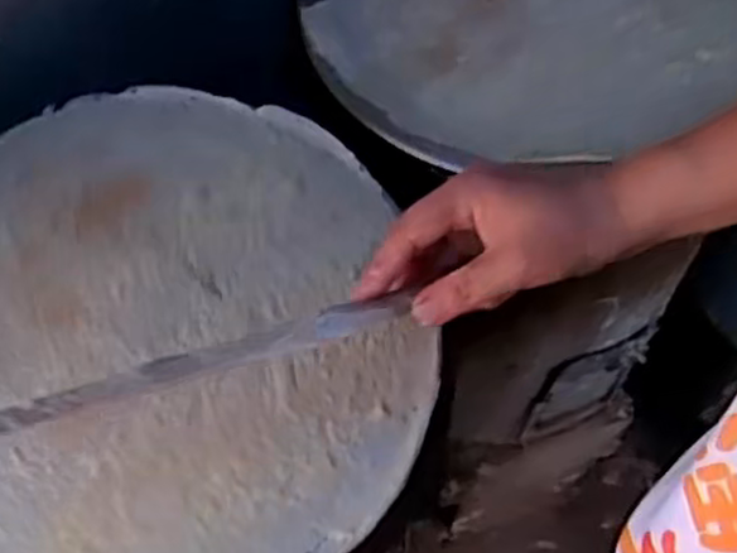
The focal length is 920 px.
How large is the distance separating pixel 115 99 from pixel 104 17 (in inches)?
7.96

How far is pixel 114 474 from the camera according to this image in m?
0.509

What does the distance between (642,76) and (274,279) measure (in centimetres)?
30.4

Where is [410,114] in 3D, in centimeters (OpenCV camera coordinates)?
(2.7, -11.4, 68.1)

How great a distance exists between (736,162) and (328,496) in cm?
26.7

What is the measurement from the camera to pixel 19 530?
49.8 cm

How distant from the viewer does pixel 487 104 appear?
692mm

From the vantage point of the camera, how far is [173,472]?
0.513m

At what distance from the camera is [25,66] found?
764 mm

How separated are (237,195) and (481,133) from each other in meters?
0.183

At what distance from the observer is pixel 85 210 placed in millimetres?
599

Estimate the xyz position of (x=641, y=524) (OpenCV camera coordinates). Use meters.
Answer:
(0.101, 0.094, 0.361)

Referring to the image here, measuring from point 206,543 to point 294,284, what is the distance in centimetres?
17.3

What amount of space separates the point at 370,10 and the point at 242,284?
262 millimetres

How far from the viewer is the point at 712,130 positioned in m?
0.474

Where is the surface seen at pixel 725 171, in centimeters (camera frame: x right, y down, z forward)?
(16.5, -4.8, 47.2)

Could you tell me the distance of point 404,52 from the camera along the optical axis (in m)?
0.704

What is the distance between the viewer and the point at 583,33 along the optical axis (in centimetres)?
71.4
